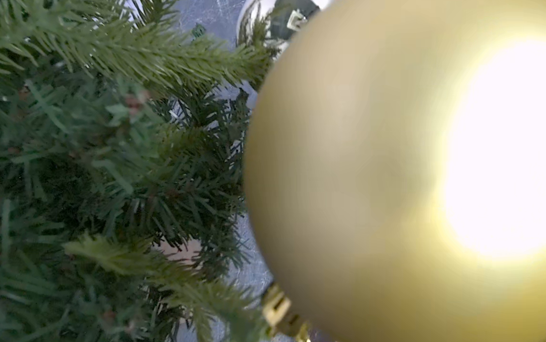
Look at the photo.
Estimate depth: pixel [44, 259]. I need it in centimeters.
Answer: 11.3 cm
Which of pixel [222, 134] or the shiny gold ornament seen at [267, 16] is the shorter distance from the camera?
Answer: the shiny gold ornament seen at [267, 16]
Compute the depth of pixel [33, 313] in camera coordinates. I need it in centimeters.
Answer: 10.0 cm
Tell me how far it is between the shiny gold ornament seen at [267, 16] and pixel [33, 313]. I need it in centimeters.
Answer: 13.3 cm
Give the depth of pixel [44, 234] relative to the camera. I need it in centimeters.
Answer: 12.5 cm
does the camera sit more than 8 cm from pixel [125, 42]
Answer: yes
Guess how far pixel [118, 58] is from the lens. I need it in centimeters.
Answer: 12.7 cm
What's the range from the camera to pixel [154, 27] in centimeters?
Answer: 13.0 cm
